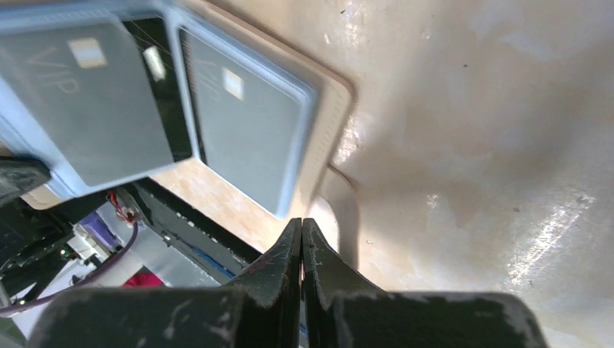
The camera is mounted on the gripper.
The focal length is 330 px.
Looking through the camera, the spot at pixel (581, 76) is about 65 mm away.
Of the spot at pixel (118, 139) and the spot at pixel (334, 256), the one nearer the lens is the spot at pixel (334, 256).
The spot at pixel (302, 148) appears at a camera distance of 125 mm.
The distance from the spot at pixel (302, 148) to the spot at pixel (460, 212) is 60 mm.
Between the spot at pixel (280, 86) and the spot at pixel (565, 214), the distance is 90 mm.
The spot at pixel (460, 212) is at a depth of 106 mm.
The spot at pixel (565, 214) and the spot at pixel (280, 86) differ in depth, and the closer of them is the spot at pixel (565, 214).
